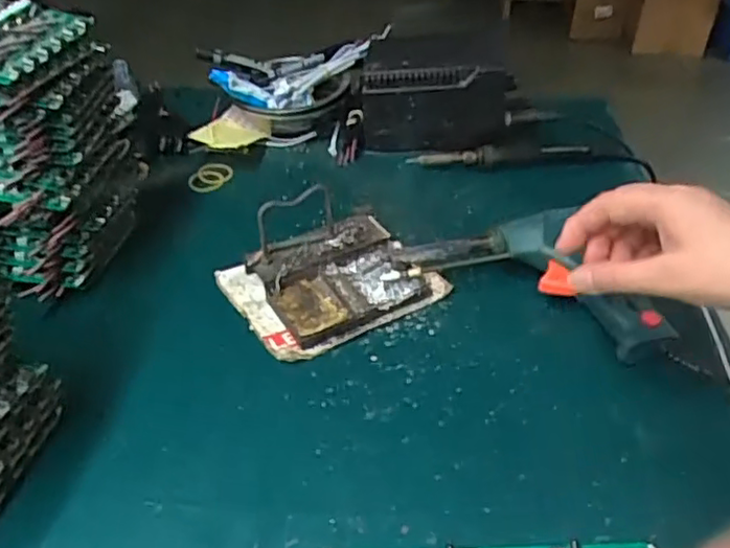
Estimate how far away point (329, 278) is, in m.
0.47
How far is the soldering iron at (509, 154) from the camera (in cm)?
64.9
